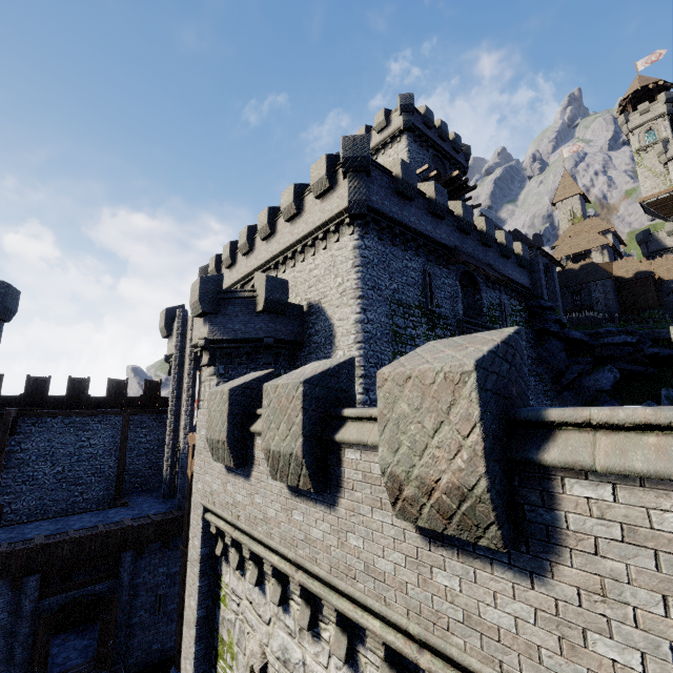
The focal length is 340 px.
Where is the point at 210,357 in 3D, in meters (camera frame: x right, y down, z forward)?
(-6.39, 1.04, 17.11)

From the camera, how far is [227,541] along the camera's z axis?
8344 millimetres

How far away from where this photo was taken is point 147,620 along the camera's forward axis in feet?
48.2

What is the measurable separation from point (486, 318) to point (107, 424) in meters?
25.0

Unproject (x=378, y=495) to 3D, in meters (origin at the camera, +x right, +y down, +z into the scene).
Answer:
(0.58, 2.23, 4.71)

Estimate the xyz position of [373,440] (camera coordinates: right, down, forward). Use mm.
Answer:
(530, 1469, 4773)

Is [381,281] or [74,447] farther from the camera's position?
[74,447]

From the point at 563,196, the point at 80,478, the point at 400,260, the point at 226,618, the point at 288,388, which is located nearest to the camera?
the point at 288,388

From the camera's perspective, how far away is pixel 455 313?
20.4 metres

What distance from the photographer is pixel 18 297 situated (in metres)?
18.2

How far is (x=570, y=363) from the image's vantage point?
28125mm

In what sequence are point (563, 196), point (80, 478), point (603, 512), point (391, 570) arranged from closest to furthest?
point (603, 512) < point (391, 570) < point (80, 478) < point (563, 196)

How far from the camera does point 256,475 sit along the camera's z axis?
738cm

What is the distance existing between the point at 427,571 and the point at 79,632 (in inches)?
801

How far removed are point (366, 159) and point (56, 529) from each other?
21.4m

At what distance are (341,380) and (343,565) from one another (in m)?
2.84

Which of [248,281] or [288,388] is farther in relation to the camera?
[248,281]

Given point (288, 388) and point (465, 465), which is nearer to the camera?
point (465, 465)

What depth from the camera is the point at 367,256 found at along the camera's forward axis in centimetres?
1600

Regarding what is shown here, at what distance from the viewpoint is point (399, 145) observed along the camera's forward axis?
104 feet

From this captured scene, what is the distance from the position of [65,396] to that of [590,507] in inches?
1002

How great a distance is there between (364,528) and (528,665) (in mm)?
2217

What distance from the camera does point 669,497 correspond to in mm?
2551
